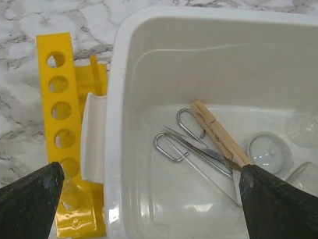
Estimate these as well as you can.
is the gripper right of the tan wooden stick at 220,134 No.
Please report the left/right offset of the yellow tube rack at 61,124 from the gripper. 0.103 m left.
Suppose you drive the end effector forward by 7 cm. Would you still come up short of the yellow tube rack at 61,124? Yes.
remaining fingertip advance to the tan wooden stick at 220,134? Around 0.183 m.
